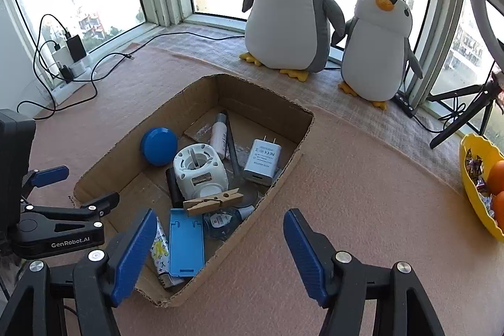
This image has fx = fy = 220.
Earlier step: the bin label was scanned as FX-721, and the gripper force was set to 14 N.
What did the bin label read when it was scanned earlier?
FX-721

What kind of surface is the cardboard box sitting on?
It sits on a flat surface with a pinkish-brown covering, near some windows.

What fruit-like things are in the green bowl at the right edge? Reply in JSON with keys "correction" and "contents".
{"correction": "the bowl is yellow, not green", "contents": "round orange fruit"}

What's your best estimate of how long the white charger at pixel <262, 160> is in inches? Answer in a sentence.
The estimated length of the white charger at pixel <262, 160> is 2.0 inches.

Is it the tube at pixel <219, 133> or the wooden clothespin at pixel <214, 200> that's farther from the camera? Answer in a sentence.
Between the wooden clothespin at pixel <214, 200> and the tube at pixel <219, 133>, the one that lies farther from the camera is the tube.

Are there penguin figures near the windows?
Yes, two grey and white penguin figures are by the windows.

